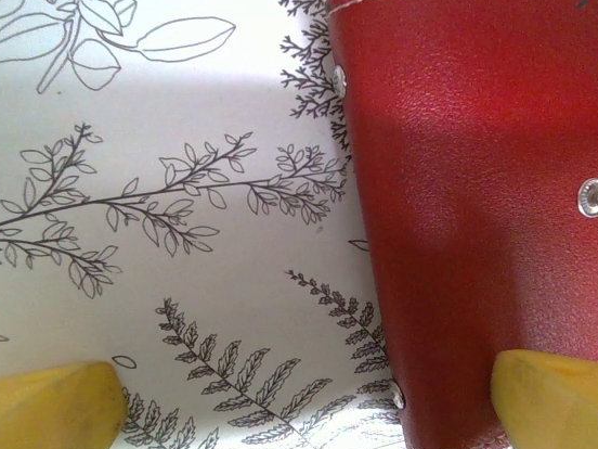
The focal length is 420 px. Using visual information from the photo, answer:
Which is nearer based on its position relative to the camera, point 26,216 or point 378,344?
point 26,216

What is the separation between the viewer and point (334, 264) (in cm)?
10.0

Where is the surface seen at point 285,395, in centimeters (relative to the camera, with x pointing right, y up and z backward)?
(-0.3, -4.1, -10.2)

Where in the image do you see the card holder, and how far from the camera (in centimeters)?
[476, 169], 8.4 centimeters

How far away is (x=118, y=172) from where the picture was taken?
3.46 inches

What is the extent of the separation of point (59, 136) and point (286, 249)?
0.05 metres

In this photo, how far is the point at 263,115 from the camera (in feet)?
0.30

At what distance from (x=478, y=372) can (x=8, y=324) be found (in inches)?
3.93

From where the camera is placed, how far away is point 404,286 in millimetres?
89

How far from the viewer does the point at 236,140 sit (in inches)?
3.63

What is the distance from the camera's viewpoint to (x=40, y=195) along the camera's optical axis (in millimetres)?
85

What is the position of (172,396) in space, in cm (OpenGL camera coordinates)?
(-2.8, -3.9, -9.6)

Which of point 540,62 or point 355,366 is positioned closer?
point 540,62

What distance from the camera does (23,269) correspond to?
0.09 metres

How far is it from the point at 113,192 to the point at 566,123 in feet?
0.31

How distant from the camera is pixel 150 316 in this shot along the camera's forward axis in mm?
93

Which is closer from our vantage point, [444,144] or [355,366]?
[444,144]

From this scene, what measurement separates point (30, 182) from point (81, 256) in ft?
0.06
